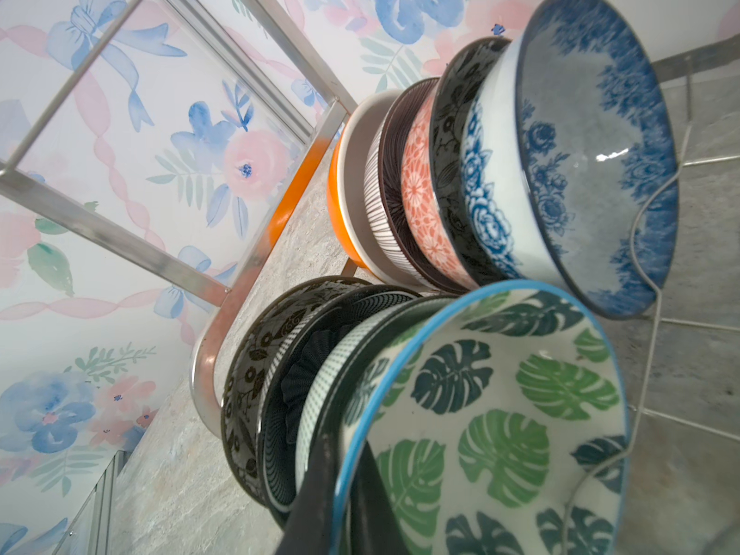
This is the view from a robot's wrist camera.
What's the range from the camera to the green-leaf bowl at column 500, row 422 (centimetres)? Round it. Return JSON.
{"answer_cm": 14}

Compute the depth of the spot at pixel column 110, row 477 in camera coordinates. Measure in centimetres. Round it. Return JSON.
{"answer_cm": 55}

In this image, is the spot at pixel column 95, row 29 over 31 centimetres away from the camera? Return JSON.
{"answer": true}

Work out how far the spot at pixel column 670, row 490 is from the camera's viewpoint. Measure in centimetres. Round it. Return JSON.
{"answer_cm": 15}

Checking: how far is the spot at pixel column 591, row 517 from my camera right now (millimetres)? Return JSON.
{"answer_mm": 126}

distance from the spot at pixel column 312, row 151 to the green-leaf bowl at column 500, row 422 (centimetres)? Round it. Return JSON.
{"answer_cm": 19}

